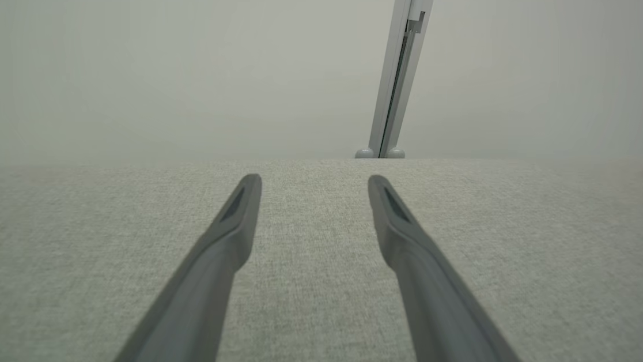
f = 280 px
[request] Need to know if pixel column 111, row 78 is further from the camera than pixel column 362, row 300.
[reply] Yes
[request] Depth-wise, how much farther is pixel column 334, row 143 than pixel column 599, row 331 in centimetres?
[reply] Pixel column 334, row 143 is more remote from the camera than pixel column 599, row 331 by 45.7 cm.
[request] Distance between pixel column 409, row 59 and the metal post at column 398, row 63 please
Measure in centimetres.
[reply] Between pixel column 409, row 59 and the metal post at column 398, row 63, the distance is 2.2 cm.
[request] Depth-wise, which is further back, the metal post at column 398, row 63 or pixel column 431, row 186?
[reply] Of the pair the metal post at column 398, row 63 and pixel column 431, row 186, the one farther out is the metal post at column 398, row 63.
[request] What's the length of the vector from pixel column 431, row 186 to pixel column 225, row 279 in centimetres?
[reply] The distance from pixel column 431, row 186 to pixel column 225, row 279 is 21.1 cm.
